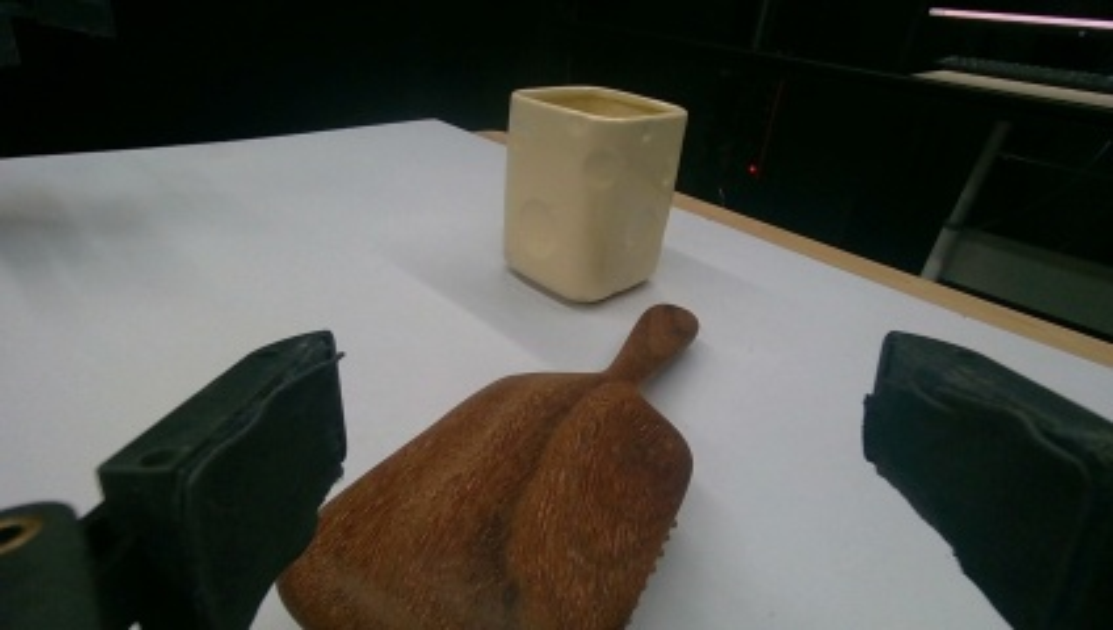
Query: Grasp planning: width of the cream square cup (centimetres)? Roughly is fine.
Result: approximately 10 centimeters
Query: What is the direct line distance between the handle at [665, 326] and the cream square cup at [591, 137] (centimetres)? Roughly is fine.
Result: approximately 10 centimeters
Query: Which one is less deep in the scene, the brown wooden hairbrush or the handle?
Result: the brown wooden hairbrush
